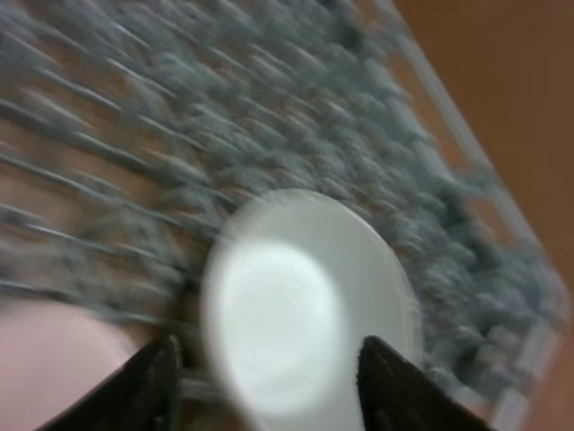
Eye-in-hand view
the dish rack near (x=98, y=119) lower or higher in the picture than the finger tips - higher
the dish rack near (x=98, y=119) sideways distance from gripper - 13 cm left
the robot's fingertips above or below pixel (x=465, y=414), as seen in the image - above
